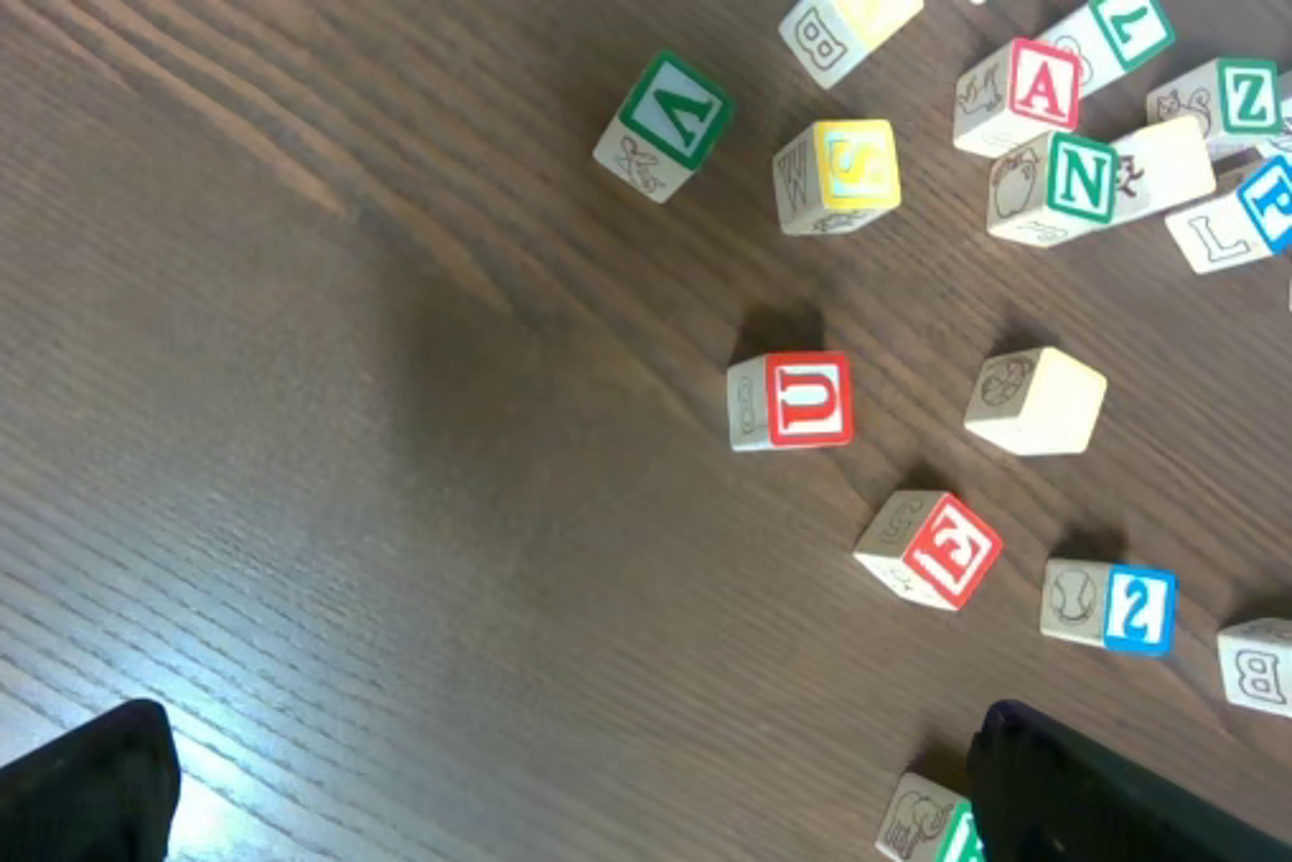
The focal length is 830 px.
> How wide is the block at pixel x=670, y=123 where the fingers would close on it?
Approx. 3.1 cm
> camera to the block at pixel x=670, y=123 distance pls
Approx. 26.2 cm
